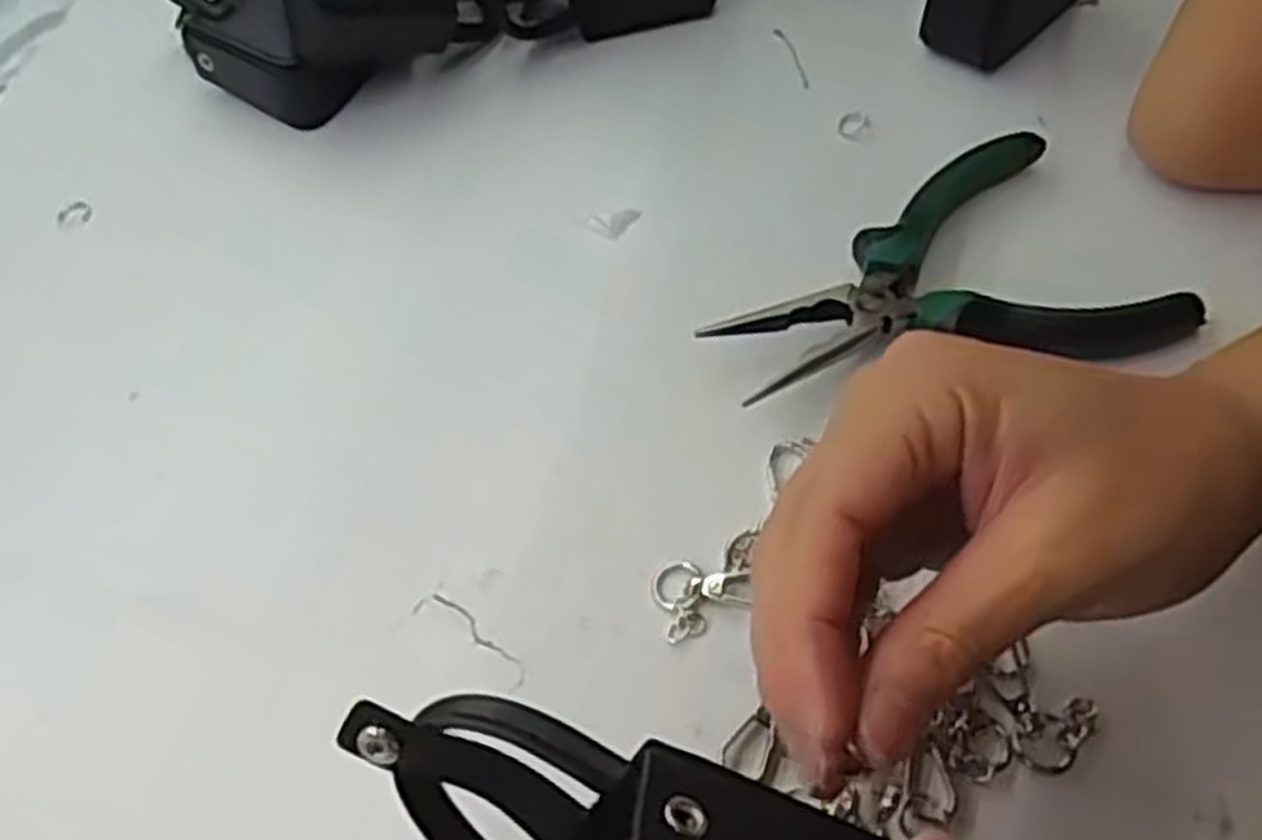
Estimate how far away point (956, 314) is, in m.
0.336
